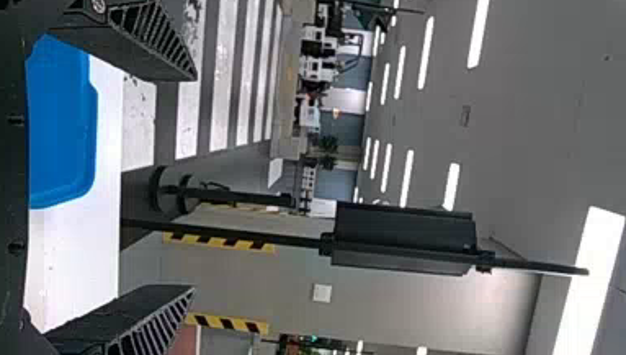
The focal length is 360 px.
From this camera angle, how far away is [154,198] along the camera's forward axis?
2.351m

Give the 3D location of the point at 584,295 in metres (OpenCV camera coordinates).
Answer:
(1.582, 0.688, 1.976)

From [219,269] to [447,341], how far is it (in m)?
1.735

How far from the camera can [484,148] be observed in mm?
3587

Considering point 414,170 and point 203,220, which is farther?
point 414,170

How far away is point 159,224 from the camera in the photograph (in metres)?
1.719

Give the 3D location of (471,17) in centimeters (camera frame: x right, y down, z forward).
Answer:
(204.5, -206.9, 449.6)

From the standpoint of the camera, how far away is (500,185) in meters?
3.157

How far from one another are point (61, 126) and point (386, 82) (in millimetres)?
9951

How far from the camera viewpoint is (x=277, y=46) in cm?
608.5

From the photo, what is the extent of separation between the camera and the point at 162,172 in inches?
93.34

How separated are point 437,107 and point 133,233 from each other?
15.273ft

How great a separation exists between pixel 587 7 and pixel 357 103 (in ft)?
29.253

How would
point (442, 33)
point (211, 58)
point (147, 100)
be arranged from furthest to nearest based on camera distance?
point (442, 33)
point (211, 58)
point (147, 100)

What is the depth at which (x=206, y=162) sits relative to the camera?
3.292 m

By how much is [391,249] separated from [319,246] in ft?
1.141

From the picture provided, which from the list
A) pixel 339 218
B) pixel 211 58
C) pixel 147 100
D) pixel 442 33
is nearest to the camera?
pixel 339 218

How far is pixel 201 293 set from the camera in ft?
8.336

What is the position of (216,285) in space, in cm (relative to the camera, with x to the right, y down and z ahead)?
(-68.6, 77.2, 253.0)

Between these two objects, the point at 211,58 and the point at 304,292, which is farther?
the point at 211,58

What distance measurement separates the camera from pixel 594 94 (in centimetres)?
214.4

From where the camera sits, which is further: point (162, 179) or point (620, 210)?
point (162, 179)

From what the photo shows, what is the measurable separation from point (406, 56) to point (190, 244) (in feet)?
22.980
